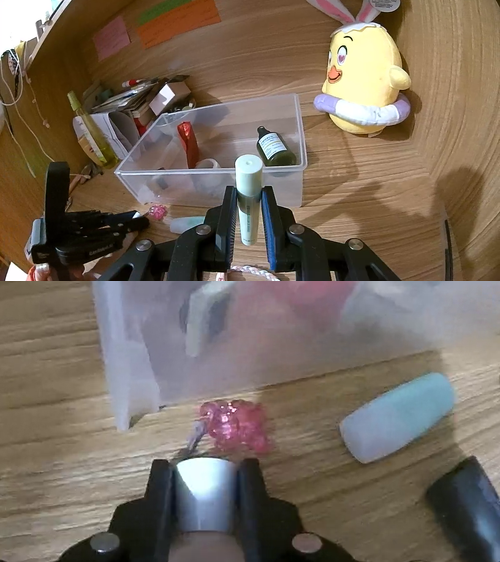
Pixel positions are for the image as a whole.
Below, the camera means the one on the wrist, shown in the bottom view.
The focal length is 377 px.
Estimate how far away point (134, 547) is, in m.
0.080
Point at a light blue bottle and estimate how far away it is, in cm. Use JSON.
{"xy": [397, 416], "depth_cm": 14.5}
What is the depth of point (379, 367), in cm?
17.9
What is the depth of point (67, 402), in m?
0.147
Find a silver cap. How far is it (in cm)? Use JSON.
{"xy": [205, 496], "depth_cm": 10.9}
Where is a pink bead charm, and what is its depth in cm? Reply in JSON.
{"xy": [234, 425], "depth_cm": 14.8}
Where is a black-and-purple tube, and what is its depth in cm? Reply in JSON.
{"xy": [483, 539], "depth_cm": 10.3}
